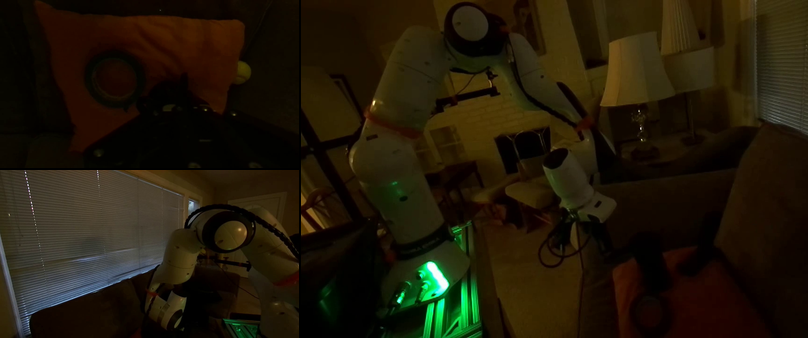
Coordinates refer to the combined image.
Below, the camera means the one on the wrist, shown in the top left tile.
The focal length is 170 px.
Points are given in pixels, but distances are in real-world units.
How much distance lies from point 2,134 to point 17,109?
0.116 m

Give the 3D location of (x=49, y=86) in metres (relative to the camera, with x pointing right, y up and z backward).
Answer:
(-0.269, -0.005, -0.457)

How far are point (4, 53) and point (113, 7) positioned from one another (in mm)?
287

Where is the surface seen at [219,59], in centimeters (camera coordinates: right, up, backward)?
(13.1, 4.7, -32.6)

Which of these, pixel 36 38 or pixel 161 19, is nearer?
pixel 161 19

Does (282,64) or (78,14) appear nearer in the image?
(78,14)

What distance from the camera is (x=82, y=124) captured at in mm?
406

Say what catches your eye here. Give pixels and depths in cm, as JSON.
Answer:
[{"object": "round yellow ball", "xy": [244, 73], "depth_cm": 40.8}, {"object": "orange fabric cushion", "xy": [182, 44], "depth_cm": 31.1}]

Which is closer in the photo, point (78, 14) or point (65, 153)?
point (78, 14)

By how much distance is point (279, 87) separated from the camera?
36.8 cm

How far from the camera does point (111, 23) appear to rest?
30.9 centimetres

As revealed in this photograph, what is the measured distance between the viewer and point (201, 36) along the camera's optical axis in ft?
1.042

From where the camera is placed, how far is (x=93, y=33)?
1.013ft

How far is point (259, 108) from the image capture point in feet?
1.346

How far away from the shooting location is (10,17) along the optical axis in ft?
1.202

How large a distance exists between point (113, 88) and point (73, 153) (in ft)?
1.005

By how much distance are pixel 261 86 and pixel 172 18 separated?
0.262 metres

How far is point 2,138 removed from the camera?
52.4 cm
